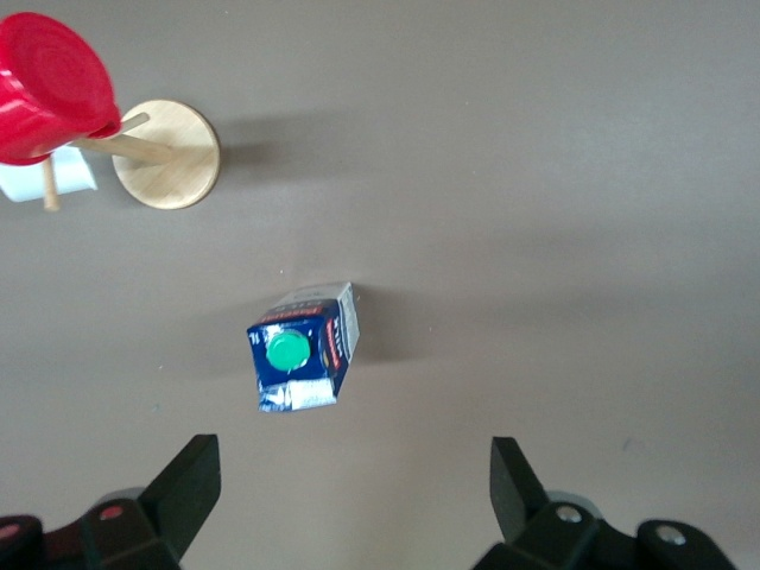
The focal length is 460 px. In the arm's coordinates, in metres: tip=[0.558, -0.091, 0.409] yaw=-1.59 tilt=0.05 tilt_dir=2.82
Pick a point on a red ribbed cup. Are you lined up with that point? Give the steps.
Red ribbed cup: at (49, 84)
Where the gripper would land: (381, 293)
Gap right in the picture: about -0.177 m
Gap up in the picture: about 0.167 m
Picture right, in the arm's axes = (cos(yaw), sin(yaw)) = (cos(-1.59), sin(-1.59)) = (-0.019, -1.000)
Picture up, in the arm's axes = (-sin(yaw), cos(yaw)) = (1.000, -0.019)
Move = gap right * picture right + gap up * picture up = -0.177 * (-0.019, -1.000) + 0.167 * (1.000, -0.019) = (0.170, 0.174) m
New position = tip + move = (0.558, -0.091) + (0.170, 0.174) = (0.728, 0.083) m
Length of the move = sqrt(0.170^2 + 0.174^2) = 0.243 m
Lined up (within 0.02 m)? 0.243 >= 0.02, so no
